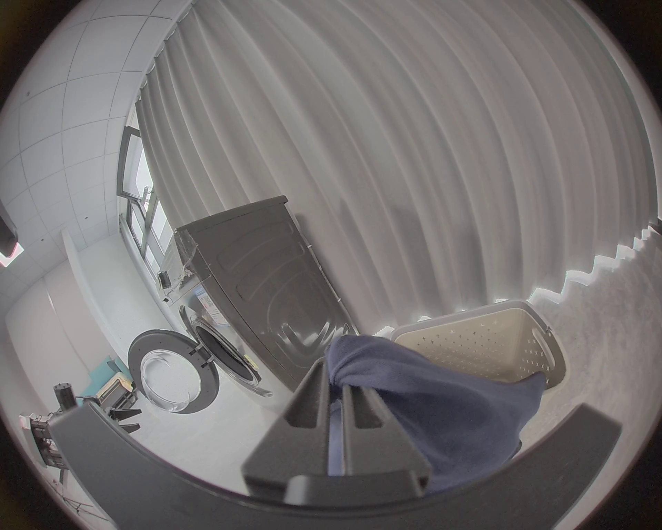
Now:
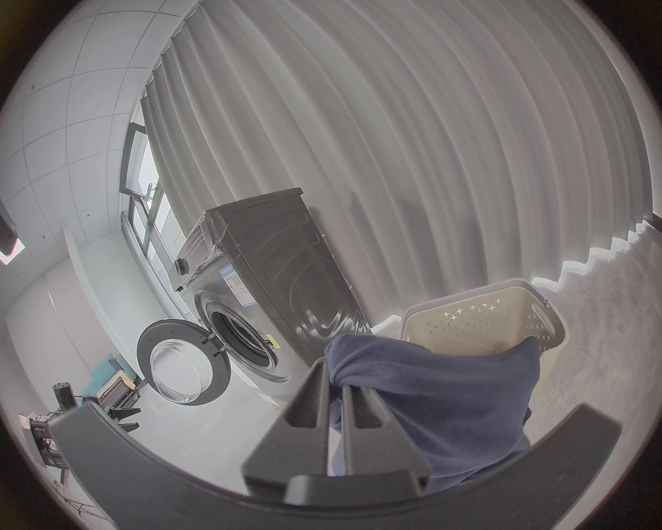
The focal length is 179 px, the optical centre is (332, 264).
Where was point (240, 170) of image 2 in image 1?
[228, 176]
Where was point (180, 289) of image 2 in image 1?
[166, 300]
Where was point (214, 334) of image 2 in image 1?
[201, 345]
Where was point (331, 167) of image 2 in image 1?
[319, 173]
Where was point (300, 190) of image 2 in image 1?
[285, 199]
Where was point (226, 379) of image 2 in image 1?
[215, 389]
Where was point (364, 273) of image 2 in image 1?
[355, 283]
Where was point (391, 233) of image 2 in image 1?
[383, 242]
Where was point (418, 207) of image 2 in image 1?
[411, 215]
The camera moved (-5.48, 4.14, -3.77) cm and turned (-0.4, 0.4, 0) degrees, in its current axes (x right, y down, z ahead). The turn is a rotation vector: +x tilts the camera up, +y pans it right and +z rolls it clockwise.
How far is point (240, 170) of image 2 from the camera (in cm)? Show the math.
Same point in image 1: (228, 176)
Lens distortion: too large to triangulate
Depth by eye ≈ 85.2 cm
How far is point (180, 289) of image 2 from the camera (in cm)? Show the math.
Same point in image 1: (166, 300)
Lens distortion: too large to triangulate
Depth by eye ≈ 60.0 cm
